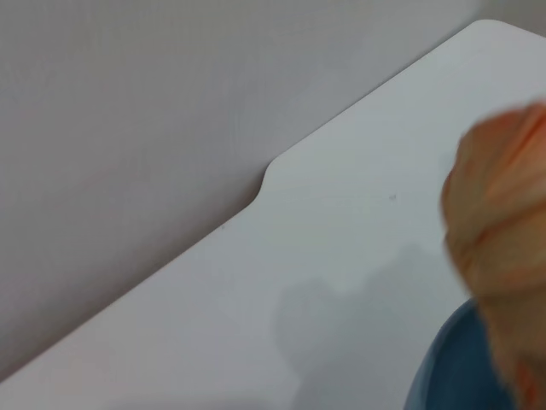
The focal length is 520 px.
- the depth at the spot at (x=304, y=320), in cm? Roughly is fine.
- ~34 cm
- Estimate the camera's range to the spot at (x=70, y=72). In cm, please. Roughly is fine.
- ~26 cm
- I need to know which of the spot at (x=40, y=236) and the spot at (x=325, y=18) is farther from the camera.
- the spot at (x=325, y=18)
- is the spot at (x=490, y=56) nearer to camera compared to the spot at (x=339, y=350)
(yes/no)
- no
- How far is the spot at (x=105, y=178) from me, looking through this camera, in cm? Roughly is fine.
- ~32 cm
